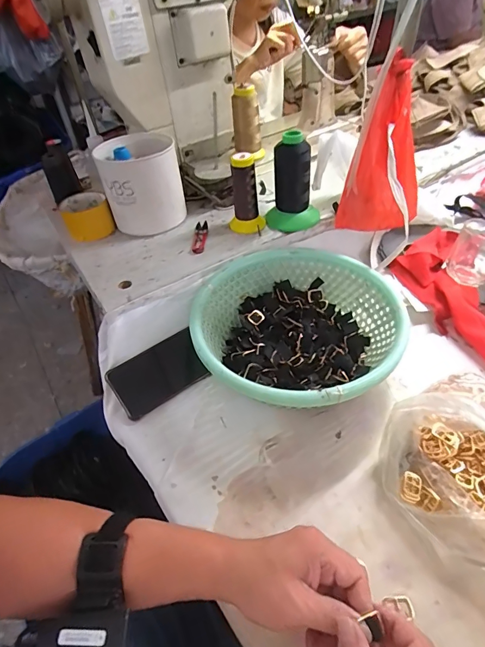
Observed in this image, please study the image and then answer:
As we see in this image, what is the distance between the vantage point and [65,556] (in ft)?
1.045

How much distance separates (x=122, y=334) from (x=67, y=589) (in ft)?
0.996

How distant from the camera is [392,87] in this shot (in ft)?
1.618

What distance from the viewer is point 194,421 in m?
0.501

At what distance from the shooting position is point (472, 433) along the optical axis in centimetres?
43.4

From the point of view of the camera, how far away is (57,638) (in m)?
0.287

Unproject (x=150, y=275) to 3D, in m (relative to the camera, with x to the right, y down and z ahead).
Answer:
(-0.136, -0.071, 0.584)

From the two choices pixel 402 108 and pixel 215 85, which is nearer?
pixel 402 108

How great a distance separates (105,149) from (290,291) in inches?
16.37

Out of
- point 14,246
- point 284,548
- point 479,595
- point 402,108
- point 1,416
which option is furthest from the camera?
point 1,416

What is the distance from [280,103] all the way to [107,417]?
1091 millimetres

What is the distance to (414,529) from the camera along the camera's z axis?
1.267 ft

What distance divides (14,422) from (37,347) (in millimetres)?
290

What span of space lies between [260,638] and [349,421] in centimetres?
23.8

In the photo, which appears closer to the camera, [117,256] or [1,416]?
[117,256]

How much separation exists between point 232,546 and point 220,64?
2.389 feet

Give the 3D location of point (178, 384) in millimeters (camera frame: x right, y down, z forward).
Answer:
(-87, 82, 538)

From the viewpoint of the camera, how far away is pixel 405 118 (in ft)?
1.671

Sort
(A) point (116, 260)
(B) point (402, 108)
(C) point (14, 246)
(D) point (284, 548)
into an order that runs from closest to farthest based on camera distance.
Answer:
(D) point (284, 548) < (B) point (402, 108) < (A) point (116, 260) < (C) point (14, 246)

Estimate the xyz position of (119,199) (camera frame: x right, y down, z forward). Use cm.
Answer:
(-20.1, -20.1, 64.6)

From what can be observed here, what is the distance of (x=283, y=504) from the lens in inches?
16.57

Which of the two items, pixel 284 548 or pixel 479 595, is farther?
pixel 479 595

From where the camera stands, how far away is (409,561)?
0.371 m
